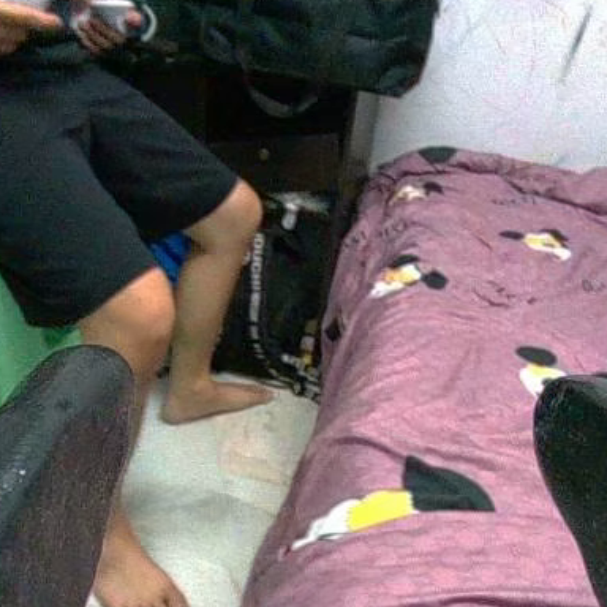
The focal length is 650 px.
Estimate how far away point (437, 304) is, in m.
0.918
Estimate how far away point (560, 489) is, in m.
0.096
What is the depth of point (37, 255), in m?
0.763
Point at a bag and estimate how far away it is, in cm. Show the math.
Location: (358, 32)
Edges: (173, 36), (430, 36)
Apparent size = 430 - 173 = 257 px
Actual size: about 45.0 cm
Depth = focal length * actual size / apparent size = 650 * 45.0 / 257 = 113.8 cm
